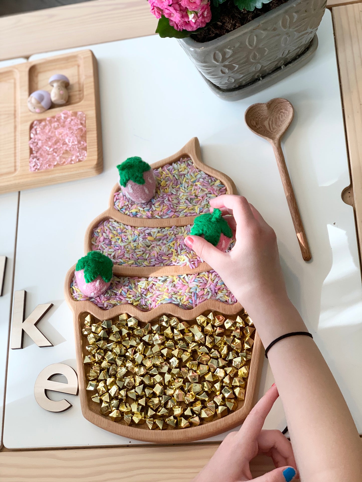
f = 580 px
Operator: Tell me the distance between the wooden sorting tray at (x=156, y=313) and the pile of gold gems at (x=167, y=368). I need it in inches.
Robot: 1.9 in
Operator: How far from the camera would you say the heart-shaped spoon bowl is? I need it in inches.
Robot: 22.2 in
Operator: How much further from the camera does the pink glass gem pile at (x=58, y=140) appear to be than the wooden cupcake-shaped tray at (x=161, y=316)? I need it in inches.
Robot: 3.3 in
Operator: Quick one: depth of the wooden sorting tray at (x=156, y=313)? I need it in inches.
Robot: 20.1 in
